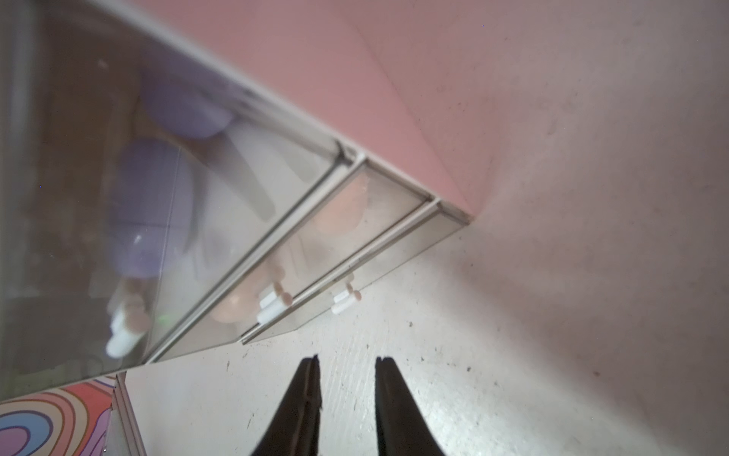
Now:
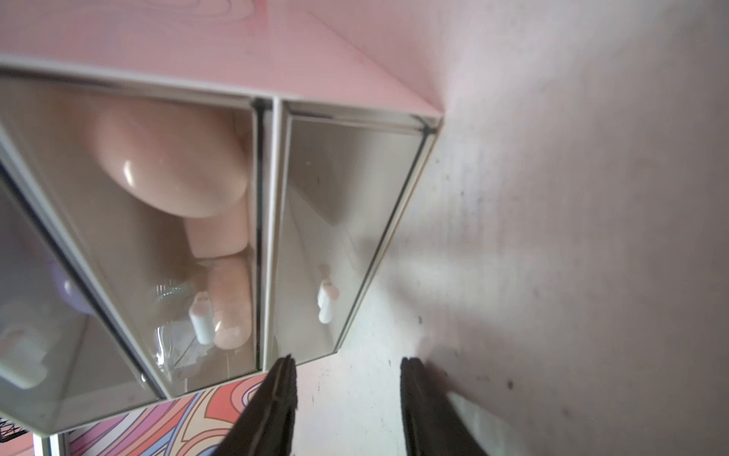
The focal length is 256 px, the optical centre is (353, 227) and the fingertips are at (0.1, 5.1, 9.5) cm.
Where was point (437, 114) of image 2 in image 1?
[470, 212]
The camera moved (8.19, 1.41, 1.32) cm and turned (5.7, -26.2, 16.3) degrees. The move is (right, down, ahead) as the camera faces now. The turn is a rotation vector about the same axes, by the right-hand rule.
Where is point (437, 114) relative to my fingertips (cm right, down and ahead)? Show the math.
In image 1: (470, 212)
Lens distortion: small
Corrected for the turn = (470, 212) rotated by (-5.7, 26.2, -16.3) degrees = (651, 170)
Parallax in x = 651 - 437 = 214 px
Pixels from centre = 651 - 353 = 298 px
Depth = (focal length * move right - pixels from centre * move ahead) / parallax = (256 * 8.19 - 298 * 1.32) / 214 = (2096.64 - 393.36) / 214 = 1703.28 / 214 = 8.0 cm
Right of the camera ~ 2.6 cm
Down from the camera ~ -3.3 cm
Offset = (right, down, depth) - fingertips = (2.6, -3.3, 8.0) - (0.1, 5.1, 9.5) = (2.5, -8.4, -1.5) cm
If I closed now, would that point be between the fingertips? no
